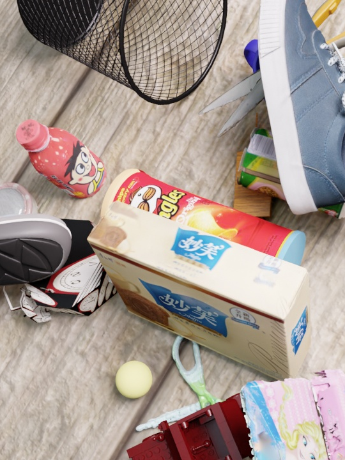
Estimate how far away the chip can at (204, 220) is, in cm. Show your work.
Opposite edges: (107, 189), (305, 238)
Physical span across the line of sight ≈ 22.3 cm
Span in the image = √((305 − 107)² + (238 − 189)²) = 204 px
Focal length ≈ 590 px
Distance = focal length × physical span ÷ span in the image = 590 × 22.3 ÷ 204 = 64.5 cm
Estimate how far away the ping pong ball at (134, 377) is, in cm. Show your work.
Opposite edges: (134, 360), (134, 399)
Physical span across the line of sight ≈ 4.2 cm
Span in the image = 399 − 360 = 39 px
Distance = focal length × physical span ÷ span in the image = 590 × 4.2 ÷ 39 = 63.5 cm
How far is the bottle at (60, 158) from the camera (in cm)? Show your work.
Opposite edges: (18, 125), (100, 187)
Physical span across the line of sight ≈ 12.3 cm
Span in the image = √((100 − 18)² + (187 − 125)²) = 103 px
Distance = focal length × physical span ÷ span in the image = 590 × 12.3 ÷ 103 = 70.5 cm
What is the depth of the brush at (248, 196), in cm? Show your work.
Opposite edges: (243, 151), (240, 210)
Physical span across the line of sight ≈ 6.9 cm
Span in the image = √((243 − 240)² + (210 − 151)²) = 59 px
Distance = focal length × physical span ÷ span in the image = 590 × 6.9 ÷ 59 = 69.0 cm
